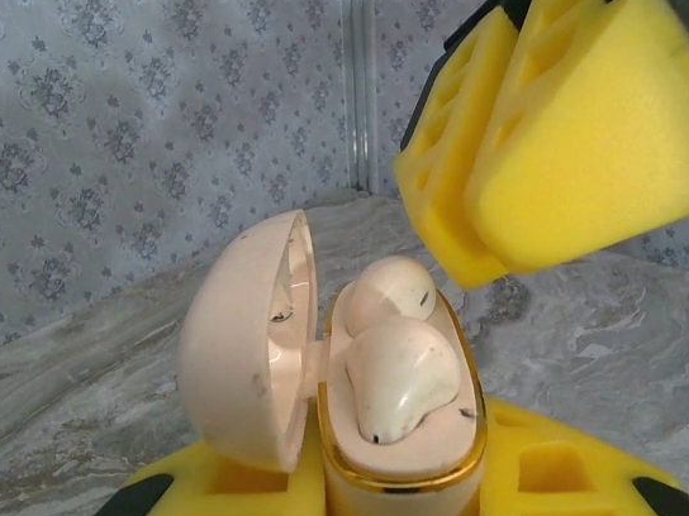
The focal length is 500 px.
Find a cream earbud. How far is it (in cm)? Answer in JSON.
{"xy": [403, 368], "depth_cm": 6.1}
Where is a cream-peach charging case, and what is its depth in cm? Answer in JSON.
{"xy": [253, 362], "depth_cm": 5.5}
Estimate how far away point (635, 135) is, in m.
0.065
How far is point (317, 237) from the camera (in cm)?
71.3
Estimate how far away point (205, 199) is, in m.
0.696
